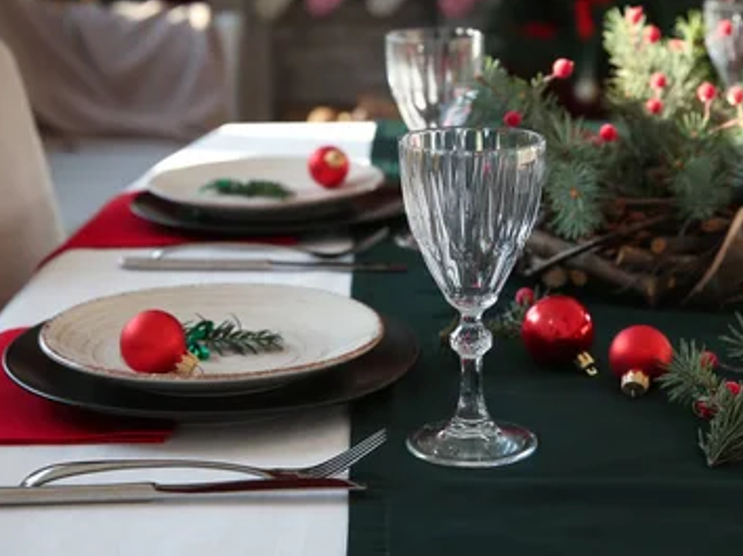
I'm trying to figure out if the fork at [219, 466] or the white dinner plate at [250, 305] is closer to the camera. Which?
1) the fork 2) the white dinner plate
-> 1) the fork
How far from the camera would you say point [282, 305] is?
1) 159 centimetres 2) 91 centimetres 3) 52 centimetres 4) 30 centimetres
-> 1) 159 centimetres
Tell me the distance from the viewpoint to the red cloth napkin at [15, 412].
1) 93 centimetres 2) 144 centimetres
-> 2) 144 centimetres
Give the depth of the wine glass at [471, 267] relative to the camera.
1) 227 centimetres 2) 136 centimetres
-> 2) 136 centimetres
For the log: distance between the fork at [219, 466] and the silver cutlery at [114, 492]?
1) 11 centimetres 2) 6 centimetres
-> 2) 6 centimetres
